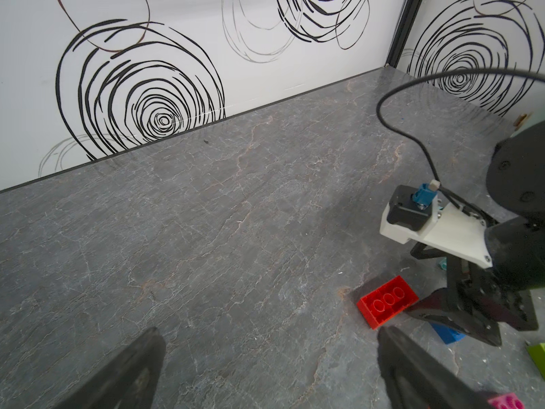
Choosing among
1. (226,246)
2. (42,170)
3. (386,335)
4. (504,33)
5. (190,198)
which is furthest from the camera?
(504,33)

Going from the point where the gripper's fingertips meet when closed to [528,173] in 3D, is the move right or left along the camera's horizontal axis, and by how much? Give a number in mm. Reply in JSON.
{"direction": "right", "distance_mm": 161}

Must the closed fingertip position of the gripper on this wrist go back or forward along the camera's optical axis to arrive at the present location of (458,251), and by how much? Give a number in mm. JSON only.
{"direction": "forward", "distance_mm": 113}

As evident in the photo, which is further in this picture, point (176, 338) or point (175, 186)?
point (175, 186)

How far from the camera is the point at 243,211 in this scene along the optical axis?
1.237ft

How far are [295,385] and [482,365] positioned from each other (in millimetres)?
209

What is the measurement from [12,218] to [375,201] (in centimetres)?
58.9

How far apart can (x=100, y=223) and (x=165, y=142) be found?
0.656ft

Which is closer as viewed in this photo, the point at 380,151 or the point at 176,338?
the point at 176,338

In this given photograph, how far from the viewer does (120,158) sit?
1.474ft

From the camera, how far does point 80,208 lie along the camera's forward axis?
0.371 m

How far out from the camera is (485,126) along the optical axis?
1.798ft

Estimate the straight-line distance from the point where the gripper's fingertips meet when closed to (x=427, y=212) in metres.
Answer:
0.186

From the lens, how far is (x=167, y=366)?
0.244 m

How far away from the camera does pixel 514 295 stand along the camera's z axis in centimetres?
20.4

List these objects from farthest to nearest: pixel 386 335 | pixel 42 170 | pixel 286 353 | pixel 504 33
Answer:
1. pixel 504 33
2. pixel 42 170
3. pixel 286 353
4. pixel 386 335

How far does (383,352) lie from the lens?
9.1 centimetres

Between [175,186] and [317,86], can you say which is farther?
[317,86]

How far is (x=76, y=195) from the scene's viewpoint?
1.273ft

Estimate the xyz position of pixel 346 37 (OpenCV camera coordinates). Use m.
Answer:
(0.208, -0.439, 0.648)

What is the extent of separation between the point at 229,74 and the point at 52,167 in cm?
40.4

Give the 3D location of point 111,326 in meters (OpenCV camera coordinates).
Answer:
(-0.190, 0.134, 0.267)

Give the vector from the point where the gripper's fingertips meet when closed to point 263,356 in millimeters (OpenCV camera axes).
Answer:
(-9, 107, 158)

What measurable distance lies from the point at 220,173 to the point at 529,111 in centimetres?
76.1

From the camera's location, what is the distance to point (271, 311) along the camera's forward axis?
28.2 centimetres

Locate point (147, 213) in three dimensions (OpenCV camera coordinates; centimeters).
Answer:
(-20.3, 1.3, 36.9)

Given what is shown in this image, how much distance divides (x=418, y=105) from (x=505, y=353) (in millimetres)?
541
